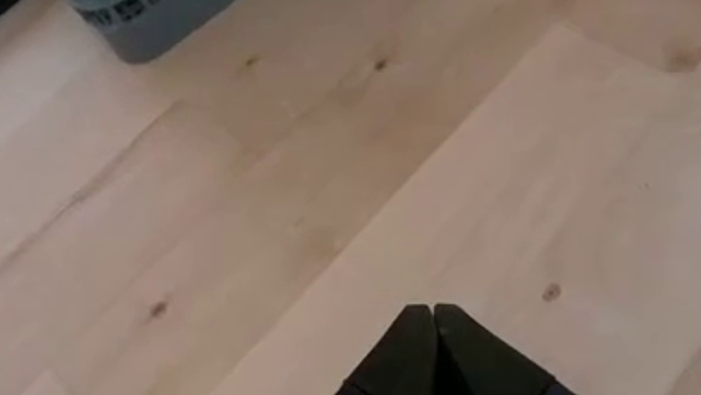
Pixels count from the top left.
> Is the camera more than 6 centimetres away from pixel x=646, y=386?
Yep.
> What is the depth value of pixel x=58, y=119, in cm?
24.5 centimetres.
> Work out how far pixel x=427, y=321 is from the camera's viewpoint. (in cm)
9.5 centimetres.
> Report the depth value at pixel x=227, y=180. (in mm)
210 millimetres.
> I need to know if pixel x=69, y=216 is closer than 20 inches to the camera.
Yep.
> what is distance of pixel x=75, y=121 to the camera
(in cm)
24.2 centimetres.
